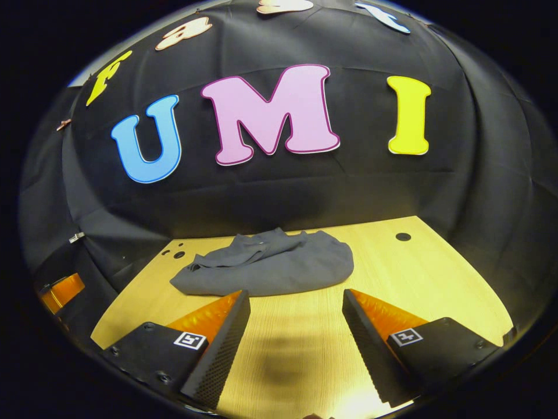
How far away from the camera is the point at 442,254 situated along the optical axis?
0.358m

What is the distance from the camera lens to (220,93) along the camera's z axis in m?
0.394

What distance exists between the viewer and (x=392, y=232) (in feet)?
1.770

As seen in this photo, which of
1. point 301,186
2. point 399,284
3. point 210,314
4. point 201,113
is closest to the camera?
point 210,314

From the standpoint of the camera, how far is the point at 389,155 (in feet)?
1.566

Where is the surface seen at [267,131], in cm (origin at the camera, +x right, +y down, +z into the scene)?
(-3.5, -23.8, 45.9)

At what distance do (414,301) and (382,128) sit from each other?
515mm

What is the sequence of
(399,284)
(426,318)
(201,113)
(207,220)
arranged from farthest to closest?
(207,220) → (201,113) → (399,284) → (426,318)

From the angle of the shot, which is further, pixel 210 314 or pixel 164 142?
pixel 164 142

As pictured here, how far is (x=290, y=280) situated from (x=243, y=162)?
0.382m

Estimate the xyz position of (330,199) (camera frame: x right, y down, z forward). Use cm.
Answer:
(16.8, -3.6, 59.0)

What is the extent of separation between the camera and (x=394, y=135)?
0.437 meters

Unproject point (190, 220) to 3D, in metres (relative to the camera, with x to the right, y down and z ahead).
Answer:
(-0.362, 0.047, 0.696)

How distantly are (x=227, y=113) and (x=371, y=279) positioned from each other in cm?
60.8

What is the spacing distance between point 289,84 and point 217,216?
0.553 meters

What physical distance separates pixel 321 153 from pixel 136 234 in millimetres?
905

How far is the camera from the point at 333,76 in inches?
14.05

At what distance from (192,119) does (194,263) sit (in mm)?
506

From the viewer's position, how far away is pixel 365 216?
626 mm

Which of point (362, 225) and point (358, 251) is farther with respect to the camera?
point (362, 225)

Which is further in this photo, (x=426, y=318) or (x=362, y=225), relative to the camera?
(x=362, y=225)

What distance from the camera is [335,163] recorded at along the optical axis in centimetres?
51.0

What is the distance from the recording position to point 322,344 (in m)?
0.245
